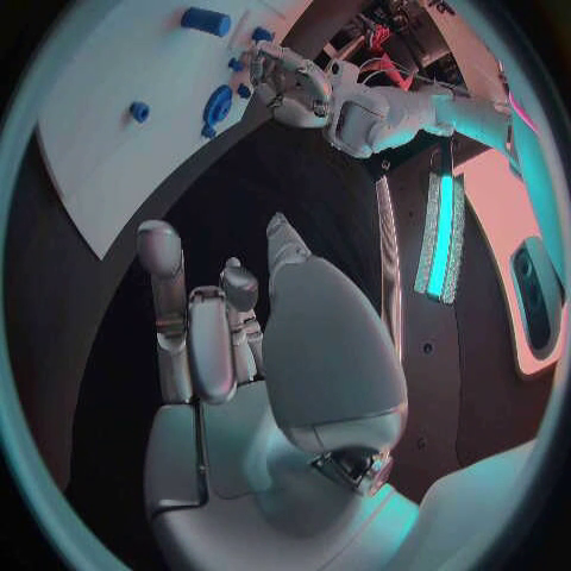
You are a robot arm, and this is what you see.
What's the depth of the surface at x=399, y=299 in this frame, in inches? Roughly 57.8 inches from the viewpoint.
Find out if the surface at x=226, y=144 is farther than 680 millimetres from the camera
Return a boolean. false
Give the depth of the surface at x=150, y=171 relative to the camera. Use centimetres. 15.4 centimetres or so.
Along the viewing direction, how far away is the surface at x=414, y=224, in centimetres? That's 161.2 centimetres.
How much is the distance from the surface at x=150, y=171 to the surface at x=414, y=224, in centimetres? Straight line: 244.3 centimetres.
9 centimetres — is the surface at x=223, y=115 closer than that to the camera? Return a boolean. false
